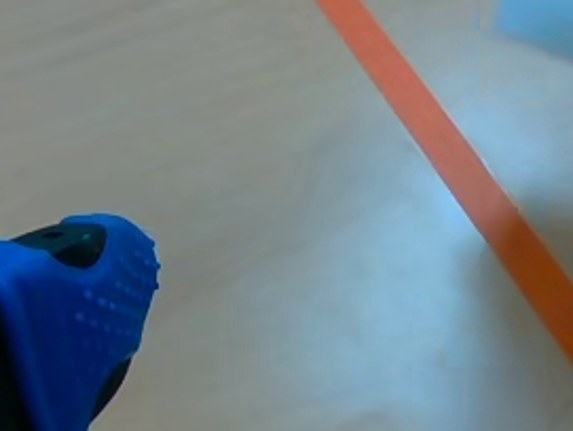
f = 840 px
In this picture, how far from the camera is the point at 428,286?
317 mm.

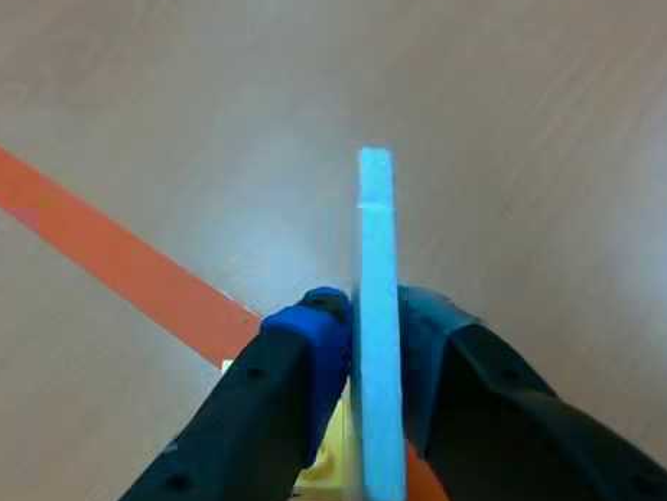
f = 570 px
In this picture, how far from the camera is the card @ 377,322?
87 mm.

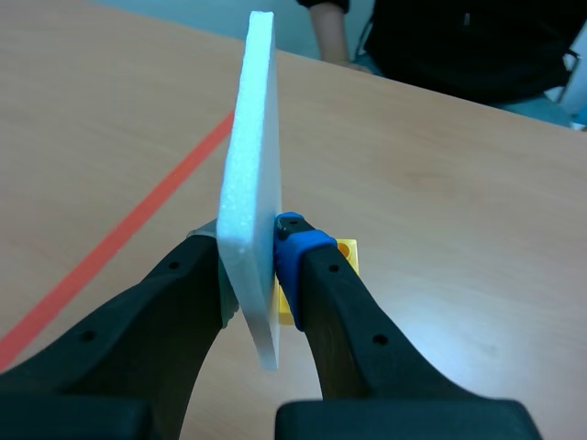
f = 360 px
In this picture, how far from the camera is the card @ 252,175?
77 mm.

